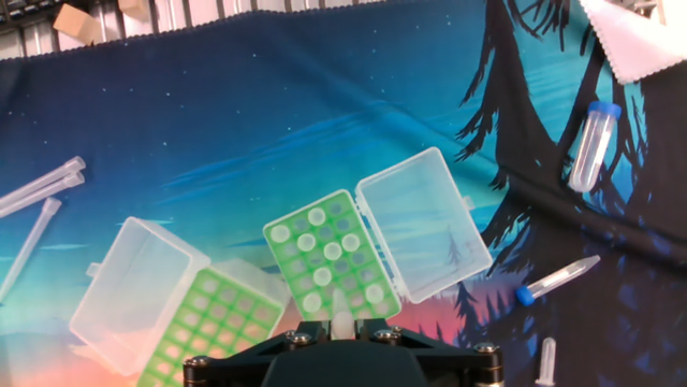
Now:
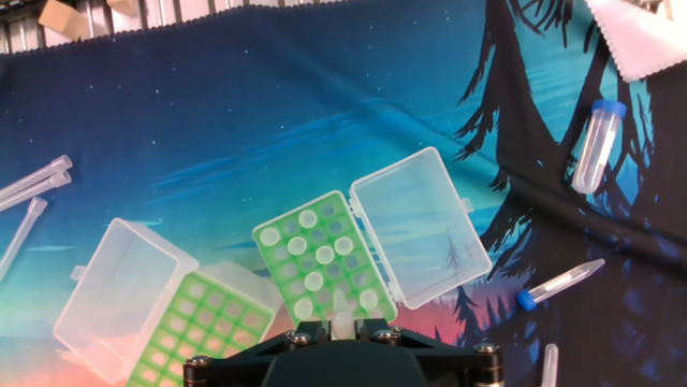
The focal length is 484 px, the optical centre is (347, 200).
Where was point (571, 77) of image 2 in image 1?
[568, 80]
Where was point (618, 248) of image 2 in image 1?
[614, 245]
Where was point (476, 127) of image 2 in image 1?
[476, 128]
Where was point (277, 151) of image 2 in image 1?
[284, 151]
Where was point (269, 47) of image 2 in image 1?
[276, 51]
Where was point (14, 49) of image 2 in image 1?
[29, 53]
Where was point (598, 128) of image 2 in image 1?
[594, 129]
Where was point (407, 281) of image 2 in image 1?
[411, 276]
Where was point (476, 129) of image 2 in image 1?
[476, 130]
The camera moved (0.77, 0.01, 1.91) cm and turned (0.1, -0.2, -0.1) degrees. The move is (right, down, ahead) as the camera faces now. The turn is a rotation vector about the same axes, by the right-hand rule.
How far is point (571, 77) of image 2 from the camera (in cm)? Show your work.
Same point in image 1: (568, 80)
Lens distortion: small
Without the rotation = (568, 80) rotated by (-0.1, 0.2, 0.1) degrees = (570, 81)
Shift in y = 81 - 77 = 4 px, too small to triangulate
Estimated depth ≈ 55.9 cm
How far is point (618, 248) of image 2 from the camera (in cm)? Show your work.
Same point in image 1: (614, 245)
Lens distortion: small
Without the rotation = (614, 245) rotated by (-0.1, 0.2, 0.1) degrees = (616, 246)
Shift in x = 616 - 618 = -2 px, too small to triangulate
Estimated depth ≈ 54.9 cm
